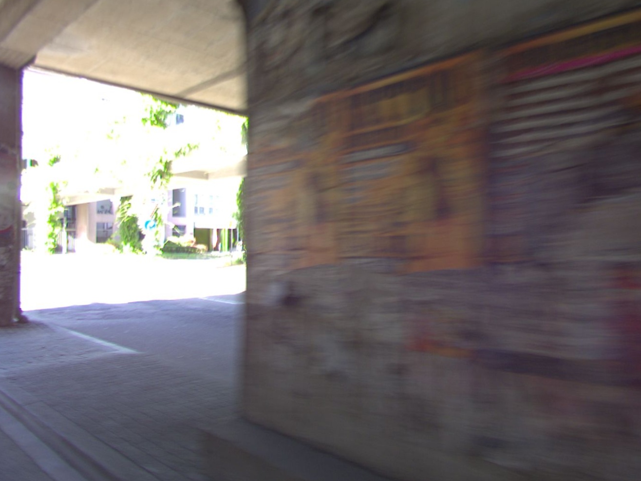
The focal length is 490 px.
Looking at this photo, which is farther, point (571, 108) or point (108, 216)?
point (108, 216)

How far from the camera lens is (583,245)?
167cm

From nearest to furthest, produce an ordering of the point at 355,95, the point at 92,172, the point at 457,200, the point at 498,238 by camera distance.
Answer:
the point at 498,238 < the point at 457,200 < the point at 355,95 < the point at 92,172

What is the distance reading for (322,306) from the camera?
12436 millimetres

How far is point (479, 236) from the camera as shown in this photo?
1.93 metres

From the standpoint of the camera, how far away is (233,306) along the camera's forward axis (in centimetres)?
1200

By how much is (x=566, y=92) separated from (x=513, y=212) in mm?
453

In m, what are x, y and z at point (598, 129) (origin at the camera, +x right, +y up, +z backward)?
(0.95, 0.37, -1.63)

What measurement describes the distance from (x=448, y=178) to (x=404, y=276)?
14.6 meters

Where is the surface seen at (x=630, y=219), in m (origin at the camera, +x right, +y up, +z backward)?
(1.02, 0.07, -1.58)

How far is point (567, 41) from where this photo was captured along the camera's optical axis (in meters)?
1.71

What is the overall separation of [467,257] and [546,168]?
17.1 inches

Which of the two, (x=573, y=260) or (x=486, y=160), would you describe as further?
(x=486, y=160)

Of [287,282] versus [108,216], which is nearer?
[287,282]

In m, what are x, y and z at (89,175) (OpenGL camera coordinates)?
(-13.53, 3.72, -28.82)

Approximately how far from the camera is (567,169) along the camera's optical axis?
171 centimetres

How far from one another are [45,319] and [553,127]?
10407mm

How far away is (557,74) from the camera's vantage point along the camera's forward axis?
5.59 feet

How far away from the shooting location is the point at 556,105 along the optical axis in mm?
1721

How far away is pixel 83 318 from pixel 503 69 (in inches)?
395

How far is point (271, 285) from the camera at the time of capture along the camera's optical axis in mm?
16634

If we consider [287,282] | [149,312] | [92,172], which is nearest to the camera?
[149,312]

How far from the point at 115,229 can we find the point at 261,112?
4521cm
